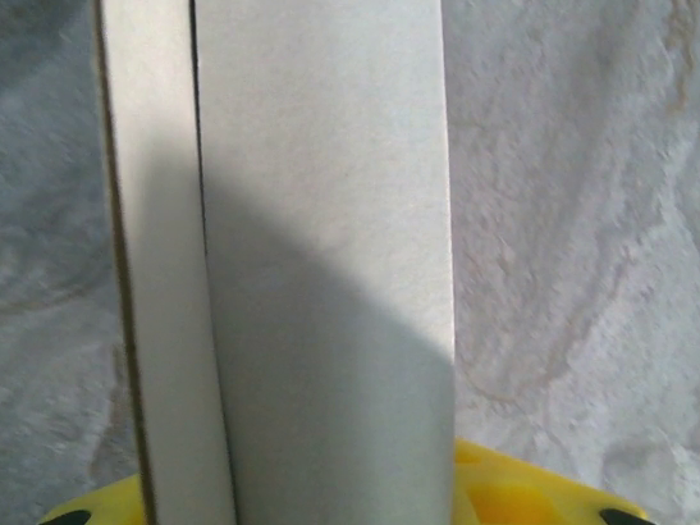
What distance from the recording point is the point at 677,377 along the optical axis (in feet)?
0.668

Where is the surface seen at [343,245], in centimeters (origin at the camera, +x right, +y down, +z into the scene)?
(-0.1, -0.2, 6.1)

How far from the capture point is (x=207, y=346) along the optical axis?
0.059m

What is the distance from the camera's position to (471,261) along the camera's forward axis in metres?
0.212

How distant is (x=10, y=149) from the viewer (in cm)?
23.2

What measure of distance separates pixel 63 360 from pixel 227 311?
0.208m

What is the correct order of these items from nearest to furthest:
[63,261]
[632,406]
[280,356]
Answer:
[280,356], [632,406], [63,261]

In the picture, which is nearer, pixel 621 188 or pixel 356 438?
pixel 356 438

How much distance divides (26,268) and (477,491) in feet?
0.769

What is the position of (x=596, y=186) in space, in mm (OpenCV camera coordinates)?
(101, -31, 209)

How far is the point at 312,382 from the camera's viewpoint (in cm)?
6.1

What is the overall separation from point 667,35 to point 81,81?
0.255 m

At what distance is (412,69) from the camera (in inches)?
2.47

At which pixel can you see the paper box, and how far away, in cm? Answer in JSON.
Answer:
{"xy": [315, 283], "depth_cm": 6.1}

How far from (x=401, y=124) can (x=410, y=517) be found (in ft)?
0.159

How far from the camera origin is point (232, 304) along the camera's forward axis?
2.37 inches

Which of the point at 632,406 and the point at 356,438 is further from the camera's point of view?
the point at 632,406

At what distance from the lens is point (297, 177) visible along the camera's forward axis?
61mm
